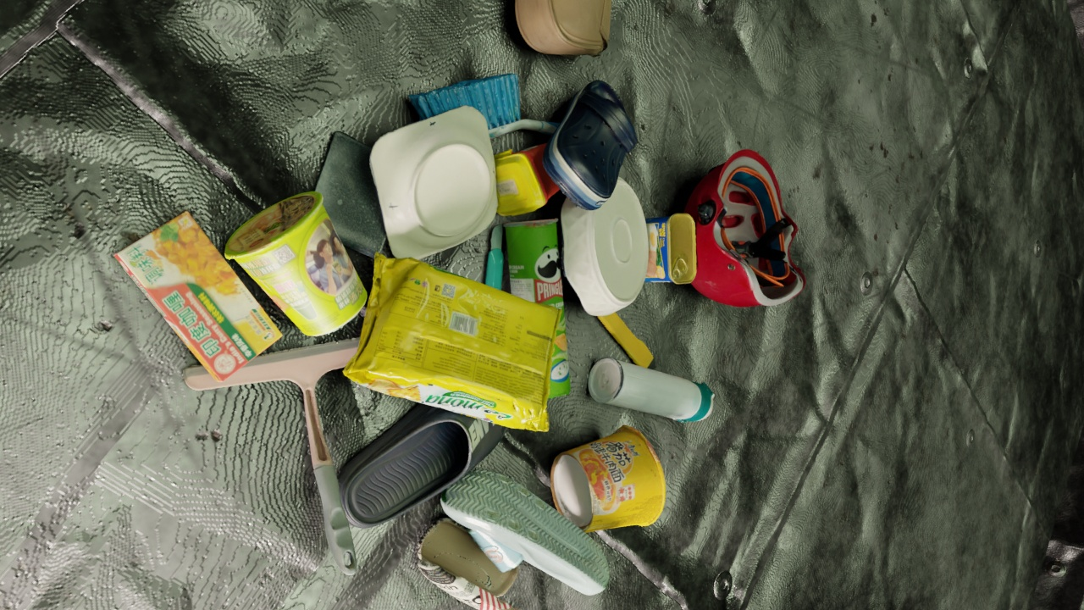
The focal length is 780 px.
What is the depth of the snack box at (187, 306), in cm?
77.2
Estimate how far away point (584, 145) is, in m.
0.94
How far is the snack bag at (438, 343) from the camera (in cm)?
89.5
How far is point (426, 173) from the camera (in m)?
0.89
